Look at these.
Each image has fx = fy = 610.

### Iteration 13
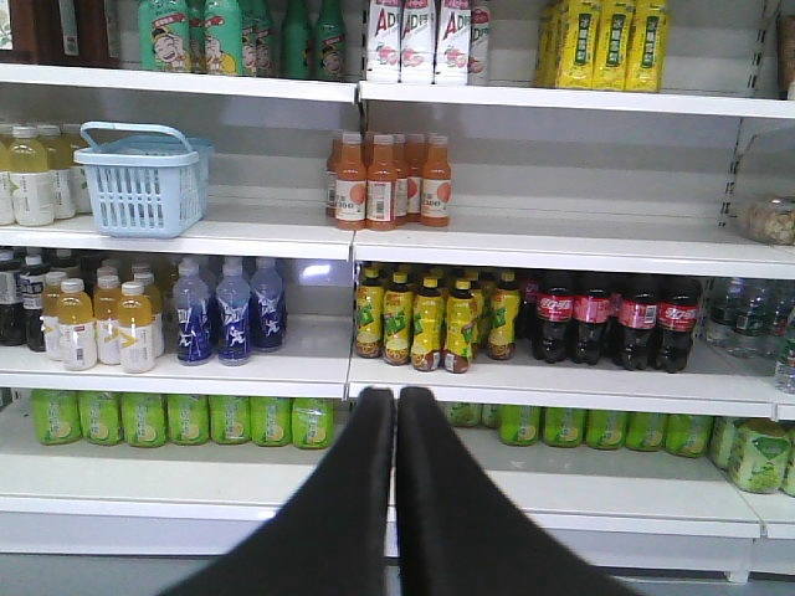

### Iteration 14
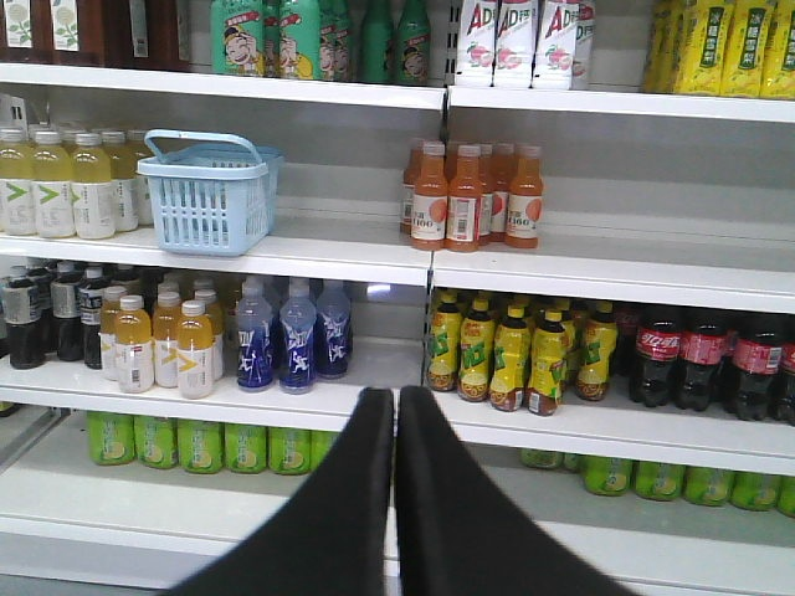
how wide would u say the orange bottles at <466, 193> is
0.06 meters.
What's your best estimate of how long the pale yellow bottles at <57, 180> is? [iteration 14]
0.18 meters.
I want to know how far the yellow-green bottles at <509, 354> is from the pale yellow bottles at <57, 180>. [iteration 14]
0.86 meters.
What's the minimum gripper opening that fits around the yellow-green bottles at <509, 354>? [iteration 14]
0.06 meters.
